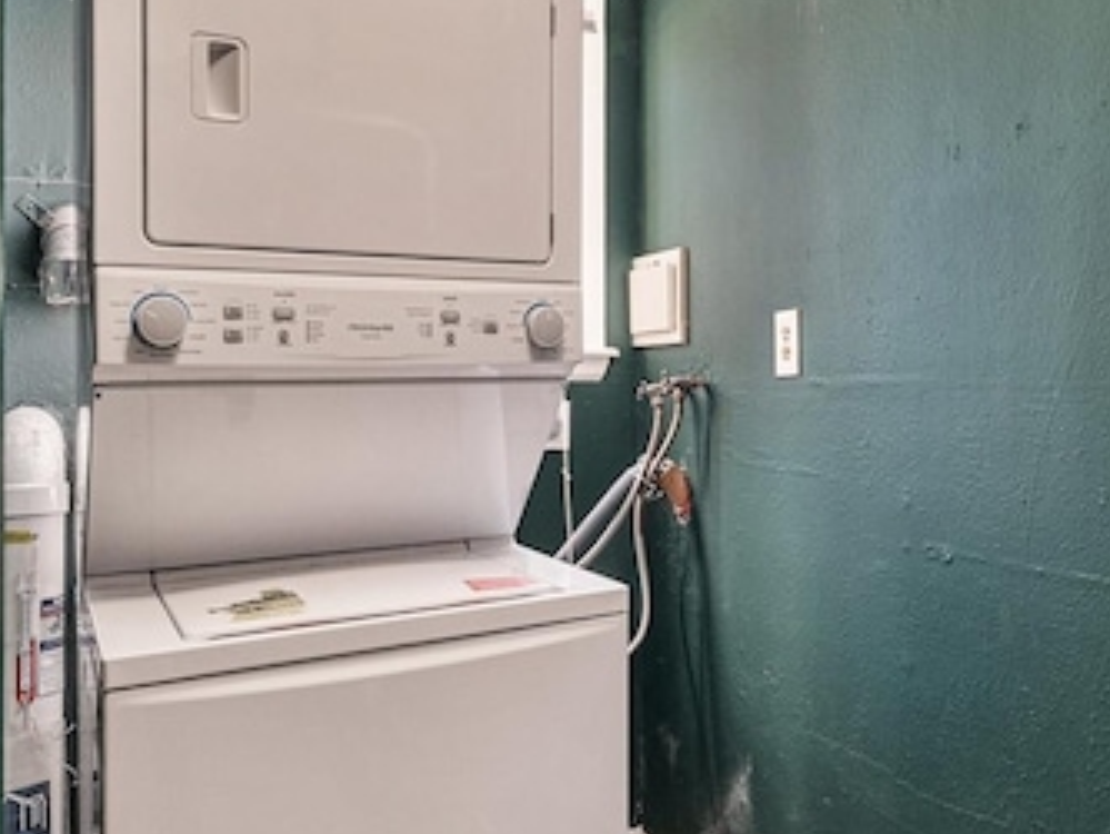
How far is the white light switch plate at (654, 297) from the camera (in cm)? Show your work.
Opposite edges: (657, 251), (658, 348)
Real size: about 26.6 cm
Apparent size = sqrt((658 - 657)^2 + (348 - 251)^2) = 97 px
Focal length: about 1050 px
Distance = focal length * real size / apparent size = 1050 * 26.6 / 97 = 287.9 cm
